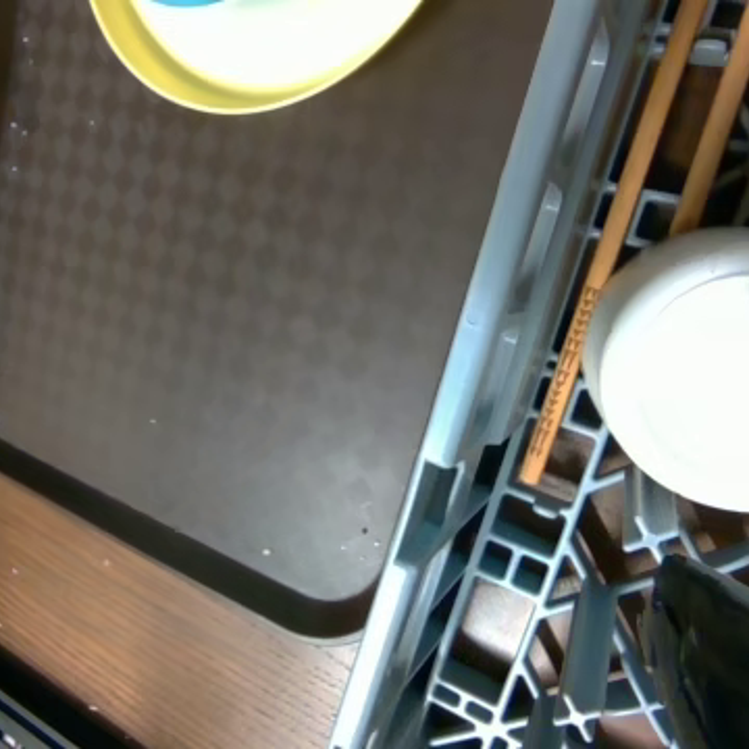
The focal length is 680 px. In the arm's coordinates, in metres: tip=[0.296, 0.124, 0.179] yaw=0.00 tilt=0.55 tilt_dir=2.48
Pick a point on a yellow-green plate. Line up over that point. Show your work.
Yellow-green plate: at (231, 55)
Where the gripper would land: (470, 461)
Gap right in the image ≈ -0.121 m
Gap up in the image ≈ 0.151 m
Image right, in the arm's axes = (cos(yaw), sin(yaw)) = (cos(0.00), sin(0.00)) = (1.000, 0.000)
Image up, in the arm's axes = (-sin(yaw), cos(yaw)) = (0.000, 1.000)
Move = gap right × image right + gap up × image up = -0.121 × (1.000, 0.000) + 0.151 × (0.000, 1.000) = (-0.121, 0.151) m
New position = tip + move = (0.296, 0.124) + (-0.121, 0.151) = (0.175, 0.275) m
Length of the move = √((-0.121)² + 0.151²) = 0.193 m
Lined up before the move (within 0.02 m)? 0.193 ≥ 0.02, so no
